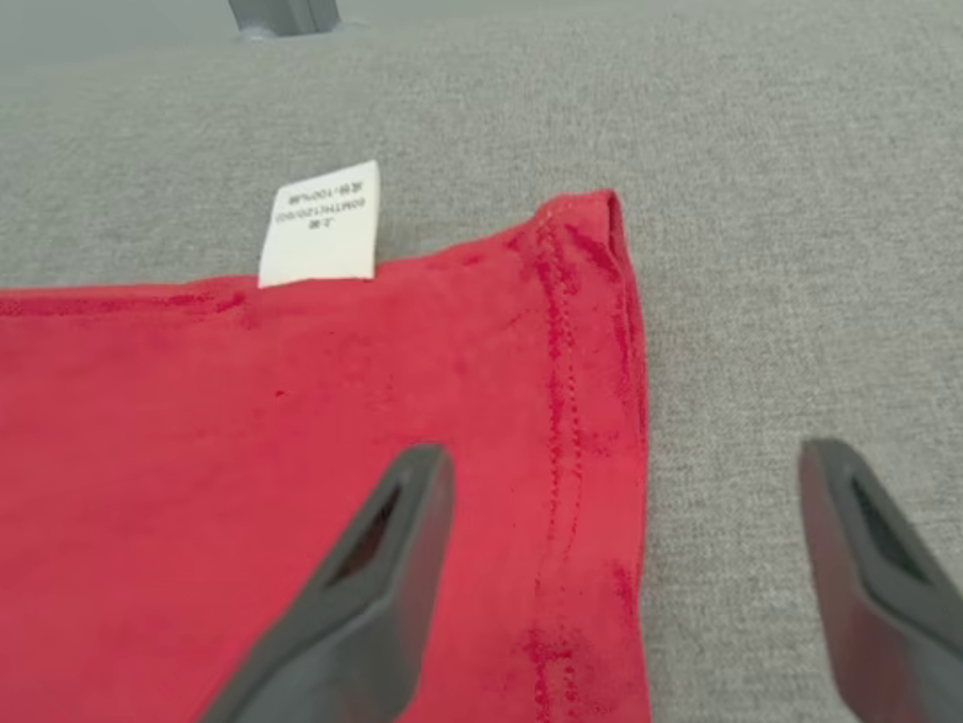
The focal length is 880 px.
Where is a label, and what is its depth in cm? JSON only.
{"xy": [318, 244], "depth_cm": 19.9}
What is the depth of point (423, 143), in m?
0.253
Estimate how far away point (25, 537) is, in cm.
16.7
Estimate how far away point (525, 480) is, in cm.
16.2
